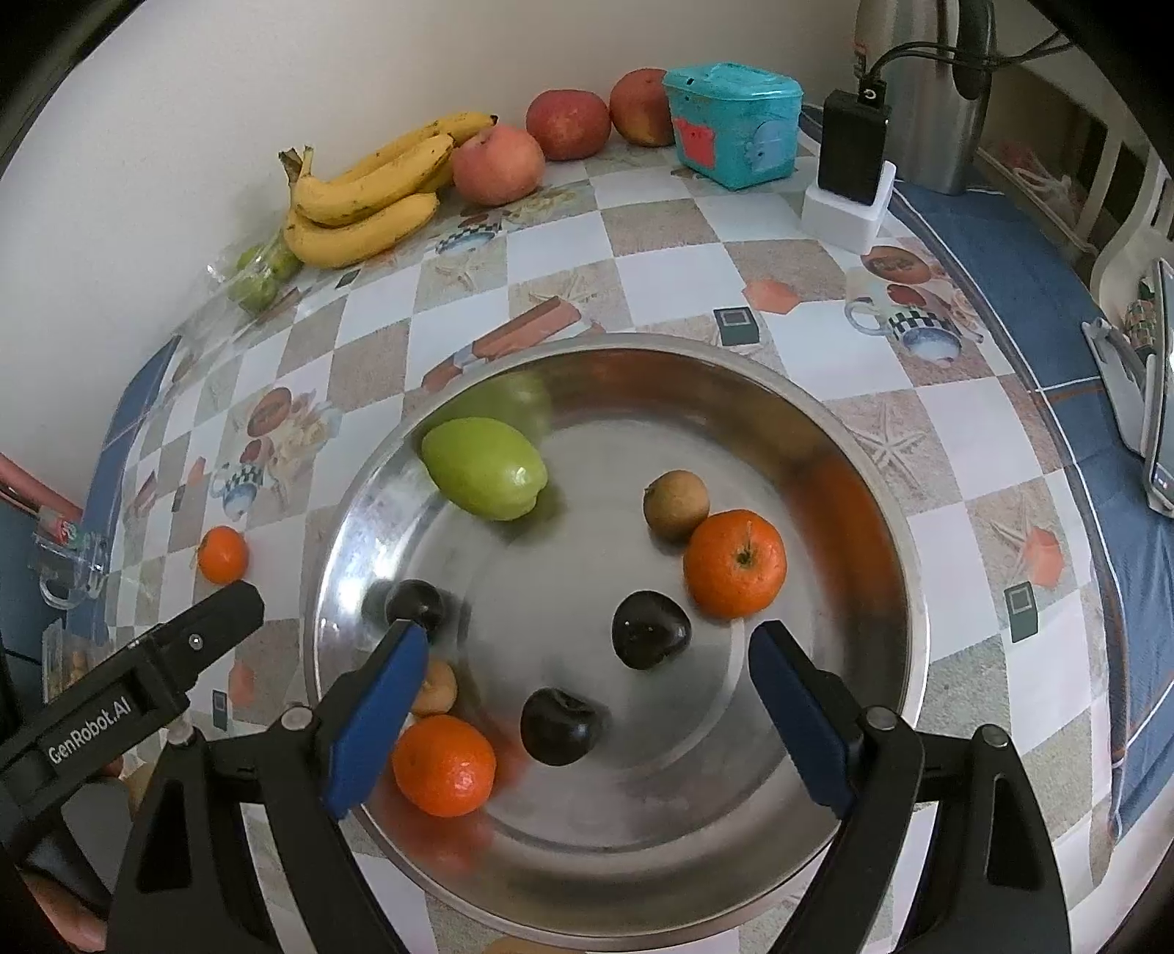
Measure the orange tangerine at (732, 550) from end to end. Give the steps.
Real size: about 3.7 cm
Edge pixels: (728, 511), (741, 619)
Size in the image = sqrt((741 - 728)^2 + (619 - 511)^2) = 109 px
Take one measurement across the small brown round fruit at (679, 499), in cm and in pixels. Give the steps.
Real size: about 2.8 cm
Edge pixels: (651, 534), (698, 476)
Size in the image = sqrt((698 - 651)^2 + (534 - 476)^2) = 75 px
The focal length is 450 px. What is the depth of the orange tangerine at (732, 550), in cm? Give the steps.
Depth = focal length * real size / size in the image = 450 * 3.7 / 109 = 15.3 cm
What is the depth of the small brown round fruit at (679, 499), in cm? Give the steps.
Depth = focal length * real size / size in the image = 450 * 2.8 / 75 = 16.8 cm
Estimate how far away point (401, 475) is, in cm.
18.9
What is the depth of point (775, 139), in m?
0.212
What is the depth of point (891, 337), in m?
0.186
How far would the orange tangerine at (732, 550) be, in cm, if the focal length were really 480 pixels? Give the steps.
Depth = focal length * real size / size in the image = 480 * 3.7 / 109 = 16.3 cm
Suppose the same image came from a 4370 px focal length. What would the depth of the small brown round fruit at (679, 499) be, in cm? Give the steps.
Depth = focal length * real size / size in the image = 4370 * 2.8 / 75 = 163.1 cm
